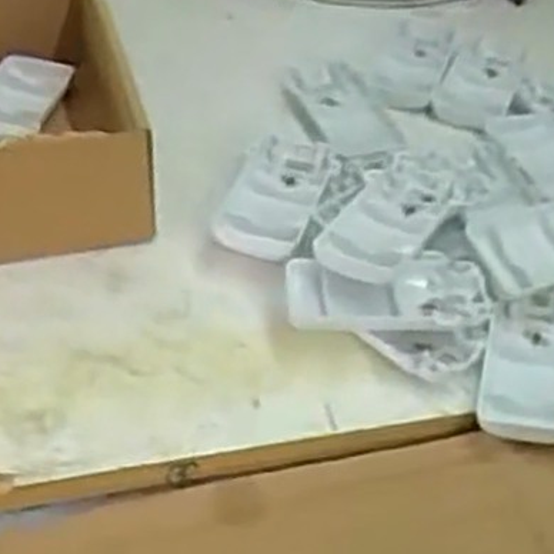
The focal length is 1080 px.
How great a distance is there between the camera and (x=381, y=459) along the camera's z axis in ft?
1.591

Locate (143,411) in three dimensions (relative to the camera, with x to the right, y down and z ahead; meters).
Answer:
(-0.061, 0.061, 0.489)

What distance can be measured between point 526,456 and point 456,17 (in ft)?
1.256

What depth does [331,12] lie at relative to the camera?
2.496 ft

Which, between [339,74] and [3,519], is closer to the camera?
[3,519]

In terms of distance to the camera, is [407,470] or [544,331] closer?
[407,470]

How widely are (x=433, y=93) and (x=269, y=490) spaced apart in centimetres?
30.2

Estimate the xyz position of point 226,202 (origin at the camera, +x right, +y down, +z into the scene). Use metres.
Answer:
(-0.026, -0.038, 0.558)

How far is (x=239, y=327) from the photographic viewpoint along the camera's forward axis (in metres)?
0.523

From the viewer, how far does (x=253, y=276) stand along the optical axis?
55.0 cm

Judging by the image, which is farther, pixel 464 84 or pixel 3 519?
pixel 464 84

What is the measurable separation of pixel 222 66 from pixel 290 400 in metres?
0.309

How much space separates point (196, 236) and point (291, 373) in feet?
0.347

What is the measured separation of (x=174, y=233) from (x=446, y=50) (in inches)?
9.77

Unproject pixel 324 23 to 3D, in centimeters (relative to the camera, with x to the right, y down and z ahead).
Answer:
(3.3, -17.4, 75.2)

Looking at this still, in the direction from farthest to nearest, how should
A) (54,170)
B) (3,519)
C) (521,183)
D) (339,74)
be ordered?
1. (339,74)
2. (521,183)
3. (54,170)
4. (3,519)

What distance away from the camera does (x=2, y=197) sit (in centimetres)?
51.6

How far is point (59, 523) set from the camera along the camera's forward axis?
1.522ft

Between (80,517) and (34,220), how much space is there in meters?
0.150

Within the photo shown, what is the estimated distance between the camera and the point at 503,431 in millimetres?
485

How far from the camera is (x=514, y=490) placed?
18.59 inches

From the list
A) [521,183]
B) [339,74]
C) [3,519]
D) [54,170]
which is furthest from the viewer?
[339,74]

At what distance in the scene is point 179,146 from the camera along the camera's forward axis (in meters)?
0.655
